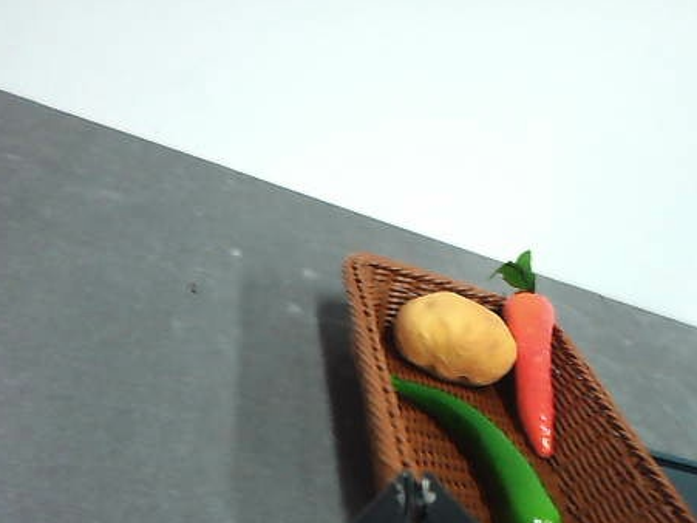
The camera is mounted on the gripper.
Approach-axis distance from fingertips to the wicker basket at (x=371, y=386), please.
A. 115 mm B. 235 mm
B
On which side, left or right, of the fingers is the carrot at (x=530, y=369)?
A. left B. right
B
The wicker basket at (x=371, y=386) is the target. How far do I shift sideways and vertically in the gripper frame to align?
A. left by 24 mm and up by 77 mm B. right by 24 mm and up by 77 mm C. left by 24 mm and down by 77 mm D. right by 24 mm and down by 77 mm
C
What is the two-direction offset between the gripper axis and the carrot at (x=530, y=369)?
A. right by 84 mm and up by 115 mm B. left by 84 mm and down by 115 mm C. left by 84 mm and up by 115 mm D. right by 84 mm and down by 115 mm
D
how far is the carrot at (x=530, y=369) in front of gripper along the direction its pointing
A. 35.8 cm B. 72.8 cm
A
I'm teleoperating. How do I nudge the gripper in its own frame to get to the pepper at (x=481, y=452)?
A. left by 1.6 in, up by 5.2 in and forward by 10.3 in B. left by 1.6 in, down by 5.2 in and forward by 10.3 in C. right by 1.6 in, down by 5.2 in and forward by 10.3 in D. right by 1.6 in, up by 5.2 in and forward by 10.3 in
C
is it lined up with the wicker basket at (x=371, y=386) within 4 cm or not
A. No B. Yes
A
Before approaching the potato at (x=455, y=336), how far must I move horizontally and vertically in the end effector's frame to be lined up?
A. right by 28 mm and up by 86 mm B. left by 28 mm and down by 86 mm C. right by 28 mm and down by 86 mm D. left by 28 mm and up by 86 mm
C
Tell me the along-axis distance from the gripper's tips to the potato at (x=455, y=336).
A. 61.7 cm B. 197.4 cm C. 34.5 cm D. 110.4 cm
C
